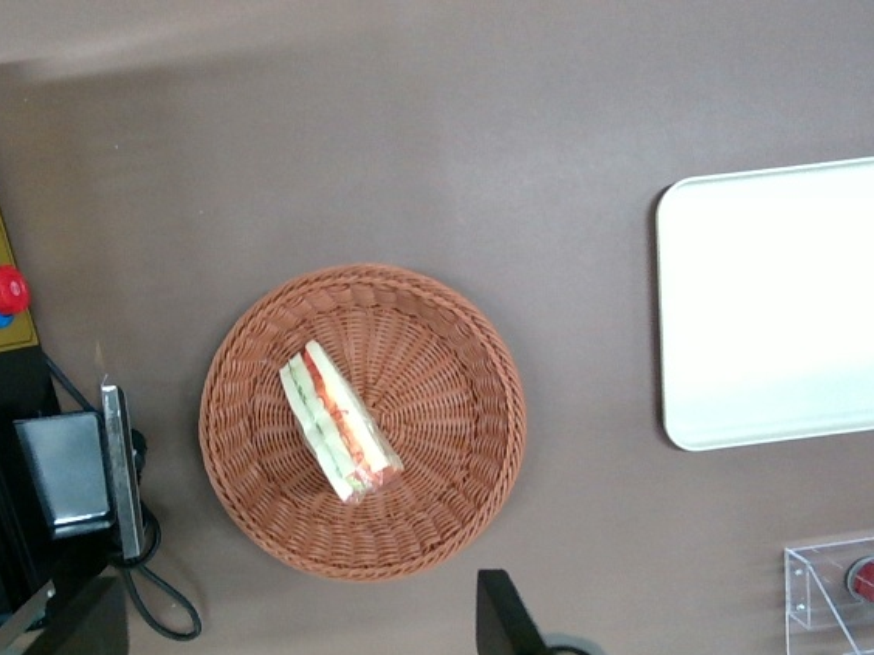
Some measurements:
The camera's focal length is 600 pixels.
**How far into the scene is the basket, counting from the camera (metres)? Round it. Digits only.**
0.58

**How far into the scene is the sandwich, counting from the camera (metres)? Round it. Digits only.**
0.50

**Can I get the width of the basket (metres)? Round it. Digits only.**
0.29

